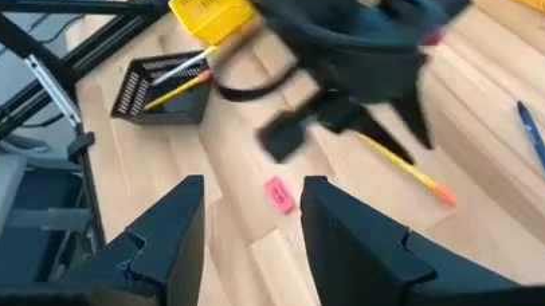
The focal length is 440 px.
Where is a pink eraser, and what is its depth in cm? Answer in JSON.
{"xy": [278, 193], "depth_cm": 53.9}
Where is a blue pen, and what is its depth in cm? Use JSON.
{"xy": [529, 122], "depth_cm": 43.9}
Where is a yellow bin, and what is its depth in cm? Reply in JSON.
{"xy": [224, 12], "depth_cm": 68.6}
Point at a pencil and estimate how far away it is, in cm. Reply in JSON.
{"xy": [436, 188], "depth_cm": 45.3}
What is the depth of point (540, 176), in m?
0.417
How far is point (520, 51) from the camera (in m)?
0.482
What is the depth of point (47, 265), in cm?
116.9
